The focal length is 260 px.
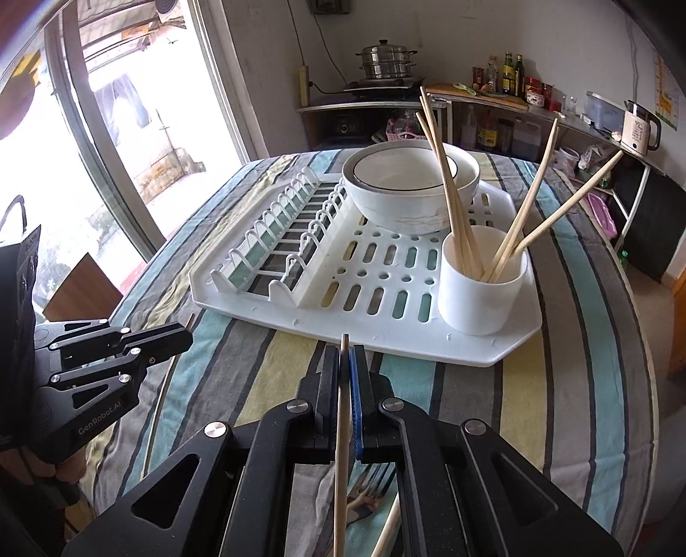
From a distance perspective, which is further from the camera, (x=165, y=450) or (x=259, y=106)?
(x=259, y=106)

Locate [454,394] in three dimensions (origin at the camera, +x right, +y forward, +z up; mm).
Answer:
(86, 176, -82)

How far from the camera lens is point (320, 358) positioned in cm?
22.0

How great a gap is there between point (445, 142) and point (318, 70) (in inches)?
32.25

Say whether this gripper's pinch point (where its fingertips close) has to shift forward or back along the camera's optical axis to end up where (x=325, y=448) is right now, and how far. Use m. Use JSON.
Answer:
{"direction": "back", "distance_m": 0.065}

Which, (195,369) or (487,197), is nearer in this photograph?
(195,369)

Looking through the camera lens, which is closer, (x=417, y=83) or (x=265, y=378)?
(x=265, y=378)

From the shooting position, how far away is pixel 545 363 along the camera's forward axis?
17.1 cm

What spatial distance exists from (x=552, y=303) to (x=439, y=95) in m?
1.022

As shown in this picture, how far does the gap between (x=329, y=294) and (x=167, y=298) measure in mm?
236

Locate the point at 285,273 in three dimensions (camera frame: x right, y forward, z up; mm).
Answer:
(-59, 278, 15)

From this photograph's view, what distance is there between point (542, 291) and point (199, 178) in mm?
3463

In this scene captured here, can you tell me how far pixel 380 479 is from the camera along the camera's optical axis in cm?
14.5

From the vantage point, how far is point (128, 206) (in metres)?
0.695

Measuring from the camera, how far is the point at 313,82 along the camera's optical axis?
3.641 ft

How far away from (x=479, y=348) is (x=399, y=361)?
0.216 ft

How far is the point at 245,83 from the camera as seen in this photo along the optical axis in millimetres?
821

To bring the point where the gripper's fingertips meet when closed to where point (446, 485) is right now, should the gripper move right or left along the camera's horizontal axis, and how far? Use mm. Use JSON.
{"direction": "right", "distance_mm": 23}

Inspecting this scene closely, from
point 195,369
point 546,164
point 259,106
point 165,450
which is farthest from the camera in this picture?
point 259,106

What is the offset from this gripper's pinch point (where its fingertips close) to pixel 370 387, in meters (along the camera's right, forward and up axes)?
(0.009, -0.041, 0.001)

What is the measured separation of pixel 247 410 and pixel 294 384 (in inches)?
1.91

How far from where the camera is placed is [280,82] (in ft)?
3.102

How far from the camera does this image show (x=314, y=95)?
3.755 ft

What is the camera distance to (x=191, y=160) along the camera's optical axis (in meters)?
2.775

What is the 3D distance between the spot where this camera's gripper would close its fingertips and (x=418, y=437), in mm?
71

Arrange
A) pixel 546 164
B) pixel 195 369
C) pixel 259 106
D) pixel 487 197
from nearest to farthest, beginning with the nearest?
pixel 546 164, pixel 195 369, pixel 487 197, pixel 259 106

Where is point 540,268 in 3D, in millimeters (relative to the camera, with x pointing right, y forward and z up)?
(223, 234, 21)
